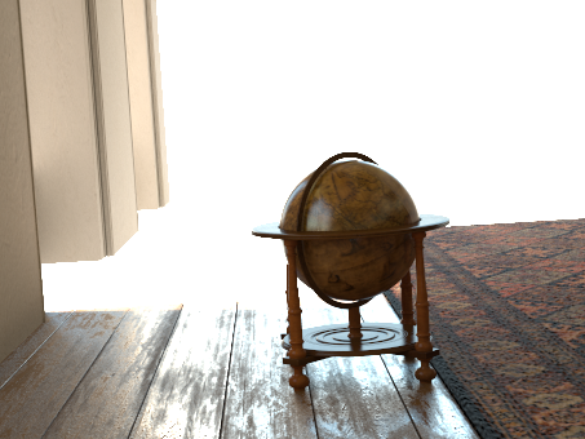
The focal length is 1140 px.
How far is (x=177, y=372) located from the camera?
7.78 m

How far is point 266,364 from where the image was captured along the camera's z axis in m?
7.90

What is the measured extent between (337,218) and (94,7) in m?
8.57

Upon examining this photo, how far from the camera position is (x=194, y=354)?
8349 millimetres

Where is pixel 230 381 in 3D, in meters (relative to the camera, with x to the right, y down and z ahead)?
(-0.40, 1.06, 7.43)

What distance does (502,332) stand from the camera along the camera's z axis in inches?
331

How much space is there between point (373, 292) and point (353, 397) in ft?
2.39

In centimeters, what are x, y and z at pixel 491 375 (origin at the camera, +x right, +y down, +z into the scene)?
(122, 96, 713)

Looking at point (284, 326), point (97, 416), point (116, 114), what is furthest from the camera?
point (116, 114)

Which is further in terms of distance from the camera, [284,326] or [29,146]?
[29,146]

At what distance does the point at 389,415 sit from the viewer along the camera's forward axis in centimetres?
642

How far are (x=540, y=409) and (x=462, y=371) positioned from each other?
3.35ft

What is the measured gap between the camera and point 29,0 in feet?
46.3

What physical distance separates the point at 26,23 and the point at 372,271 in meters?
8.48

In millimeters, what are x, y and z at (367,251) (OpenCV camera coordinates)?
(453, 193, 7006)

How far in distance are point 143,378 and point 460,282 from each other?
4.16 meters

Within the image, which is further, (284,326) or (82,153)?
(82,153)

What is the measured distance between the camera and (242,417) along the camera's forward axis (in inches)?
258

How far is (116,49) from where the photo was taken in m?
16.6

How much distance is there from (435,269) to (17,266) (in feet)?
14.9

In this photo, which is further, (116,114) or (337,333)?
(116,114)

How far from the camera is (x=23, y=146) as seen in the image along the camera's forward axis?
383 inches

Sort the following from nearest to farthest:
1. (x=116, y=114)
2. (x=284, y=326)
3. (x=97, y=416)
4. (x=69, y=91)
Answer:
1. (x=97, y=416)
2. (x=284, y=326)
3. (x=69, y=91)
4. (x=116, y=114)
